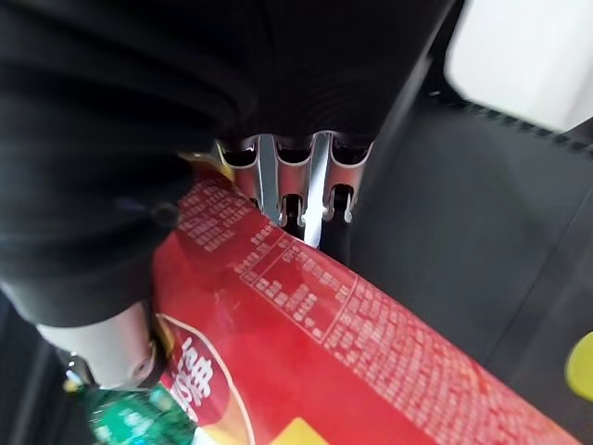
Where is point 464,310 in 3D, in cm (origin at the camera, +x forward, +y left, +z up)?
(46.2, -28.8, -11.6)

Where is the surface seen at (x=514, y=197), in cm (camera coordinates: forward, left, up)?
(43.2, -34.3, 5.7)

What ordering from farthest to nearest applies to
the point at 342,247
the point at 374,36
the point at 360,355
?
1. the point at 342,247
2. the point at 360,355
3. the point at 374,36

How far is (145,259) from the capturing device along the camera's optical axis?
0.065 metres

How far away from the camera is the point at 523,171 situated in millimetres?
426

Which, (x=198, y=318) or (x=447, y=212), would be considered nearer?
(x=198, y=318)

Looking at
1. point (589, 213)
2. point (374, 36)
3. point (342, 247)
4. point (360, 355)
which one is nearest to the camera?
point (374, 36)

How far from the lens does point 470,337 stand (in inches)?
18.19

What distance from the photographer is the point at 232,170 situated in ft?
0.395

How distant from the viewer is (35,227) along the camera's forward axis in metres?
0.050

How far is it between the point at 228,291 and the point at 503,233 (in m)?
0.498

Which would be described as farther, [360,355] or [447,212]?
[447,212]

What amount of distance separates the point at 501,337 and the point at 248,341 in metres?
0.522

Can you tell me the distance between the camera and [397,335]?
0.083m

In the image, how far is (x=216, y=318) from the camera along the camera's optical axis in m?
0.078

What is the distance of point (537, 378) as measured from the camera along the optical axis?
0.433m

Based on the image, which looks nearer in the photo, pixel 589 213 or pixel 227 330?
pixel 227 330

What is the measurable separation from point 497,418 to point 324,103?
9.4 centimetres

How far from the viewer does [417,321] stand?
8.9 centimetres

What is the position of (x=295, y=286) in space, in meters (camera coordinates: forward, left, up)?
(0.085, -0.004, -0.015)

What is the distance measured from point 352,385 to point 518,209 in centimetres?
49.3

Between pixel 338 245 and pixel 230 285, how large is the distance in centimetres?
7.0

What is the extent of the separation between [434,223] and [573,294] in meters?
0.209
